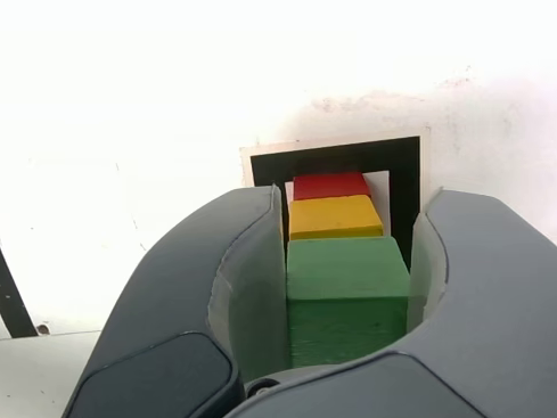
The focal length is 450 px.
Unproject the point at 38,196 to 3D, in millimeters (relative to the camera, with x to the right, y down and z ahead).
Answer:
(-147, -8, 272)

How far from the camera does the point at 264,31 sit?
0.776 feet

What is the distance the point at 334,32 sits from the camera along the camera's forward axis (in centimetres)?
23.6

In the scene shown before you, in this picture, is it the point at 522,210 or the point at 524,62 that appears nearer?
the point at 524,62

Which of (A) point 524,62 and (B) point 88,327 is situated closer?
(A) point 524,62

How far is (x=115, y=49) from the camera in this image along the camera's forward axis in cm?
24.1

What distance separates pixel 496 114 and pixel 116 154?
217 millimetres

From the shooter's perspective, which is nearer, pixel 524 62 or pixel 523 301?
pixel 523 301

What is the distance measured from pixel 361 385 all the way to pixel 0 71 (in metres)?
0.27

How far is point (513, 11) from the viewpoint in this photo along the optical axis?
23.0cm

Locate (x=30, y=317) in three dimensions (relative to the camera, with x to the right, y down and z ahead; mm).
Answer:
(-172, 75, 303)

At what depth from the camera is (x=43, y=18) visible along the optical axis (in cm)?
23.7

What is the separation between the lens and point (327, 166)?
26.1 cm

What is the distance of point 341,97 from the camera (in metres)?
0.25

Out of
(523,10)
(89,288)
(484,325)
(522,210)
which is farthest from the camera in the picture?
(89,288)

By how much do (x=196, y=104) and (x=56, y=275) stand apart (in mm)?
149

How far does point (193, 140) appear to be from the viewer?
257 millimetres

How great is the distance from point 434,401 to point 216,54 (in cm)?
22.1

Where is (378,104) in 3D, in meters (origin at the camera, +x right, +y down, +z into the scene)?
(0.055, -0.058, 0.248)

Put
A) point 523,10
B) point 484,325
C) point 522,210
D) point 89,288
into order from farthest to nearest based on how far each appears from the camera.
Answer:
point 89,288, point 522,210, point 523,10, point 484,325

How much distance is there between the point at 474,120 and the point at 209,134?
0.490ft

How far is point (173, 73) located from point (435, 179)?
160 millimetres

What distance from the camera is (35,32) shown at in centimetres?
23.9
